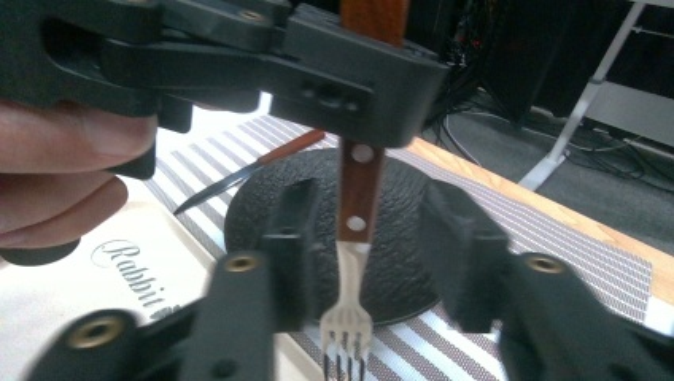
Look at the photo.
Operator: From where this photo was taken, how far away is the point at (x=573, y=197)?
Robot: Somewhere near 136.0 centimetres.
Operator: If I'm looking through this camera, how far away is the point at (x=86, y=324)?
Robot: Maybe 7.1 centimetres.
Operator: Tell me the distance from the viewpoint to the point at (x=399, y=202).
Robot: Looks like 33.1 centimetres.
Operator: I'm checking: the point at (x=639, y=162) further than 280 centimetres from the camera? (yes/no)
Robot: No.
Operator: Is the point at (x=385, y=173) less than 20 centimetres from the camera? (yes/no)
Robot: No.
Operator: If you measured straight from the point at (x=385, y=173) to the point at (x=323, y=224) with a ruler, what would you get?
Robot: roughly 9.2 centimetres
